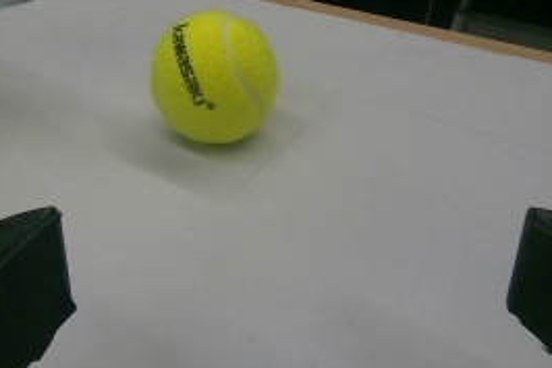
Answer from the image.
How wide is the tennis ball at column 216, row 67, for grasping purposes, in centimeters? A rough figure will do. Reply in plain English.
The estimated width of the tennis ball at column 216, row 67 is 6 centimetres.

